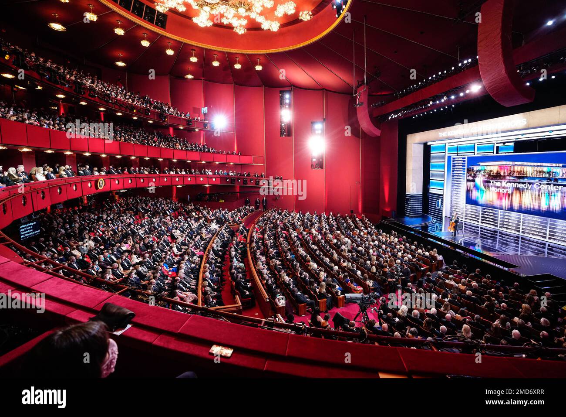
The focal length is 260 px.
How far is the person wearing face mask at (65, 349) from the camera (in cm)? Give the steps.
Endpoints: (27, 354), (118, 353)
Physical span ≈ 35.6 cm
Apparent span = sqrt((118 - 27)^2 + (354 - 353)^2) = 91 px
Depth = focal length * physical span / apparent span = 260 * 35.6 / 91 = 101.7 cm
